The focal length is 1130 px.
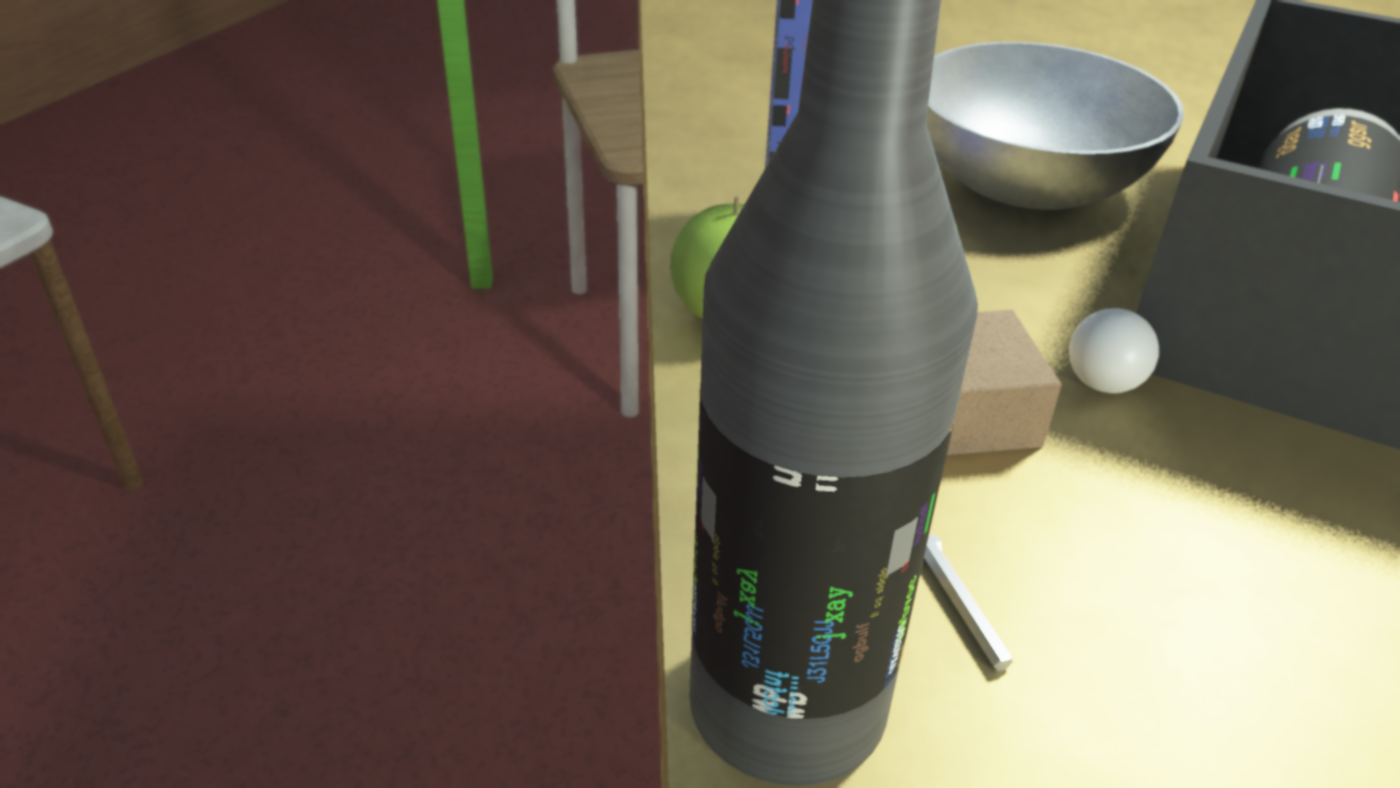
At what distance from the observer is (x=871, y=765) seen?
1.347ft

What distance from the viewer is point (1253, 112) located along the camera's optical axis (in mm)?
740

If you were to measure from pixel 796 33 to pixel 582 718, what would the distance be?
1.061 meters

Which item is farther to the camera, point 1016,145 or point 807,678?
point 1016,145

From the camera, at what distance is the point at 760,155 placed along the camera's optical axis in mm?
778

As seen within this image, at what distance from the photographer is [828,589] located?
338mm

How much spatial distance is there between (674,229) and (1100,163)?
25.4cm

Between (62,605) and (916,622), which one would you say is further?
(62,605)

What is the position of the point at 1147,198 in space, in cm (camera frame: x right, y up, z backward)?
(29.4, 12.9, -74.6)

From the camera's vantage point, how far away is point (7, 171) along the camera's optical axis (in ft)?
8.142

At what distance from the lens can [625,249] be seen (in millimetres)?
1689

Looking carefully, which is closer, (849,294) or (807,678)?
(849,294)

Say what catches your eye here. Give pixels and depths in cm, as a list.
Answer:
- bowl (1050, 117): 79.1 cm
- hex key (966, 606): 46.0 cm

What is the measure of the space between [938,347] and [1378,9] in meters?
0.989

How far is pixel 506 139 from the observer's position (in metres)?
2.666

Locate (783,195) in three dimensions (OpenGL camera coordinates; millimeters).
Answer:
(21, 50, -284)

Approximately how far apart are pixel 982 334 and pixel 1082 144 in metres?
0.294

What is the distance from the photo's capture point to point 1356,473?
0.541 m
